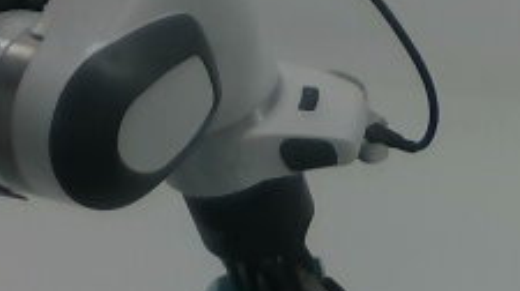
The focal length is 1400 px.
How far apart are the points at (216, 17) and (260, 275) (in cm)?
19.5
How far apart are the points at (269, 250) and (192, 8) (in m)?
0.178
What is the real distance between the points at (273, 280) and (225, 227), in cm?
6.4
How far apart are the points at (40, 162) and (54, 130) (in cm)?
2.0
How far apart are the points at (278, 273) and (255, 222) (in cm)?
5.0
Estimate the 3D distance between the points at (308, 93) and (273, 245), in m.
0.099
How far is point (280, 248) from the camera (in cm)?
85.2
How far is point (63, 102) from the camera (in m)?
0.677
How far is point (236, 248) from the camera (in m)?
0.846
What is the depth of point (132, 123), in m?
0.694
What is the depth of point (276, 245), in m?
0.849
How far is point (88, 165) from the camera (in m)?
0.689
